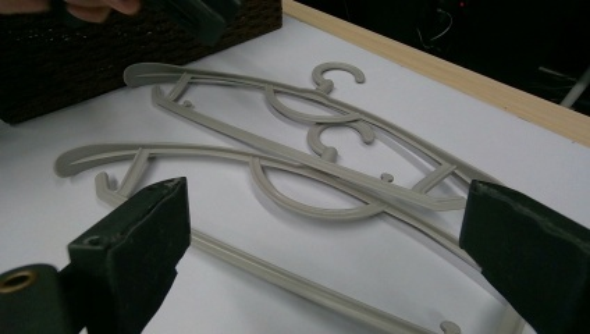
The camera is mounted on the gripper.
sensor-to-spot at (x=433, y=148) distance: 26.7 cm
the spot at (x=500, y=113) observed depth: 32.2 cm
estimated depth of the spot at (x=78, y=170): 27.3 cm
